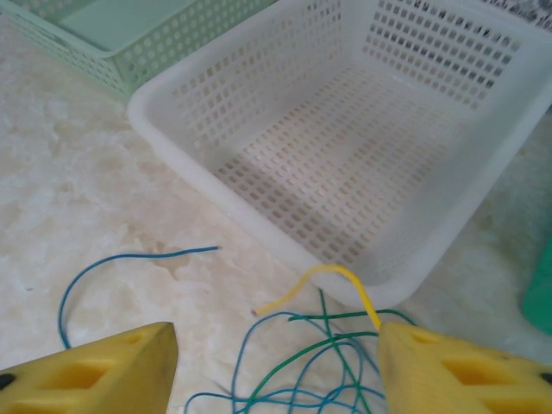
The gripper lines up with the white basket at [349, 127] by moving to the right.
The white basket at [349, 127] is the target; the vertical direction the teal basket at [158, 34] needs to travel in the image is down.
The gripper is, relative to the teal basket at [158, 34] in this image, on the right.
